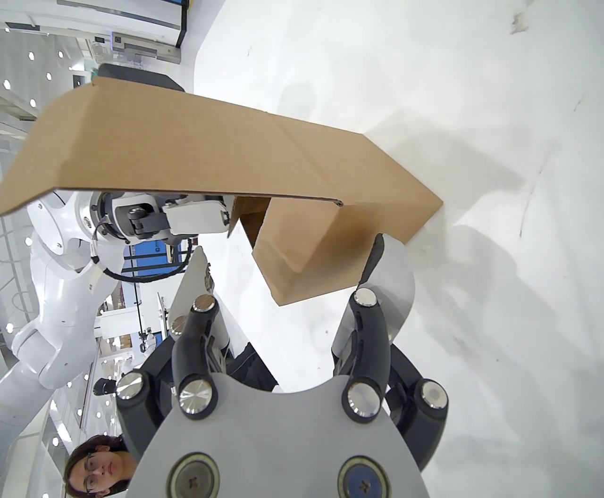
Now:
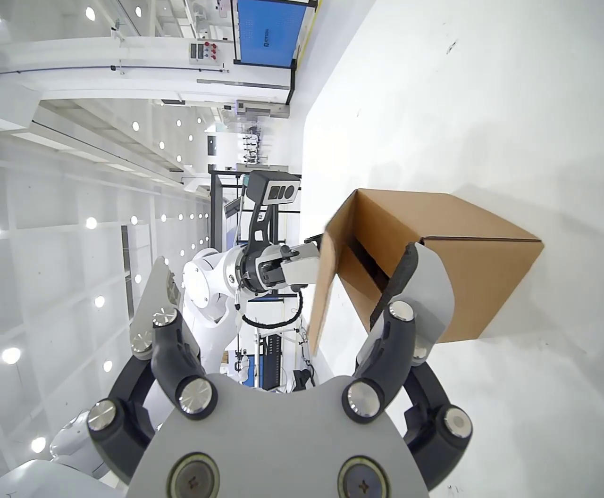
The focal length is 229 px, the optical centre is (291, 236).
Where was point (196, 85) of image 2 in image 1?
[56, 8]
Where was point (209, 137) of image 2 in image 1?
[76, 78]
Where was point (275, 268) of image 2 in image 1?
[150, 214]
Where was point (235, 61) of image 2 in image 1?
out of view
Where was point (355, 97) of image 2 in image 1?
[246, 36]
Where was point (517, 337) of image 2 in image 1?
hidden
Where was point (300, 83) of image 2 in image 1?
[193, 24]
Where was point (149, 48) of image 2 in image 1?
out of view
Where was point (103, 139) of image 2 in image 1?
out of view
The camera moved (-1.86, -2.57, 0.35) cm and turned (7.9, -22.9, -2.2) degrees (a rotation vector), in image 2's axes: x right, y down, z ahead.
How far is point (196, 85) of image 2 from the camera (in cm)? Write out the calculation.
Same point in image 1: (56, 8)
Lens distortion: too large to triangulate
Estimated depth ≈ 302.0 cm
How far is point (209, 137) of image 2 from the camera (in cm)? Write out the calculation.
Same point in image 1: (76, 78)
Lens distortion: too large to triangulate
Estimated depth ≈ 492.6 cm
